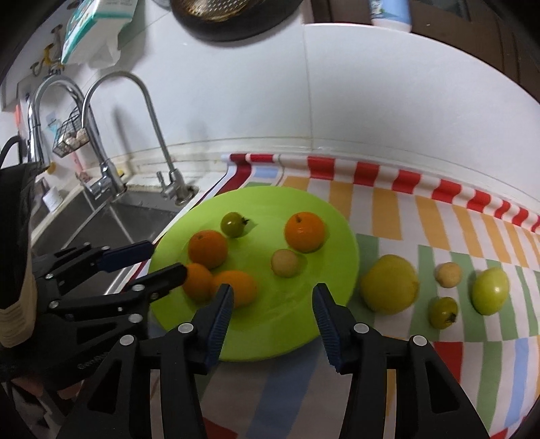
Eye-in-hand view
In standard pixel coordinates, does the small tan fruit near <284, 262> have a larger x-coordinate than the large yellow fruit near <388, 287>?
No
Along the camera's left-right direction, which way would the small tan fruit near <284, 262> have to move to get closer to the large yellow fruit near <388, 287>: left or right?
Right
